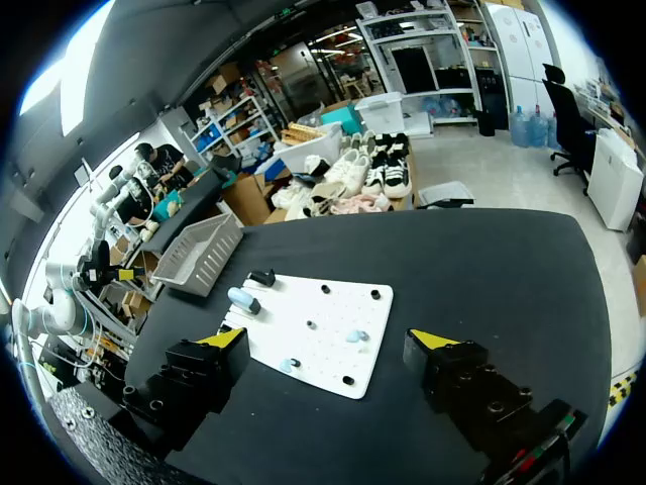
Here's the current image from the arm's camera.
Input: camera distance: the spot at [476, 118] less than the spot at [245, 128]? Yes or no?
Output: Yes.
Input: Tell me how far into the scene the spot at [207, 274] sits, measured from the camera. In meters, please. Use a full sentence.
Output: The distance between the lens and the spot at [207, 274] is 0.47 metres.
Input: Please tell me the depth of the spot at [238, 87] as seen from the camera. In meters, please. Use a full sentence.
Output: The distance from the camera to the spot at [238, 87] comes out to 2.52 metres.
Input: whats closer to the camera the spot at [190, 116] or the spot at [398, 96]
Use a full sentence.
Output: For the spot at [190, 116] versus the spot at [398, 96], closer to the camera is the spot at [398, 96].
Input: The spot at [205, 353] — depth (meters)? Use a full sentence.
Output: By my estimate, the spot at [205, 353] is 0.06 metres from the camera.
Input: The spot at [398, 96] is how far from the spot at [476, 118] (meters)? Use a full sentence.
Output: The 3D distance between the spot at [476, 118] and the spot at [398, 96] comes to 1.79 metres.
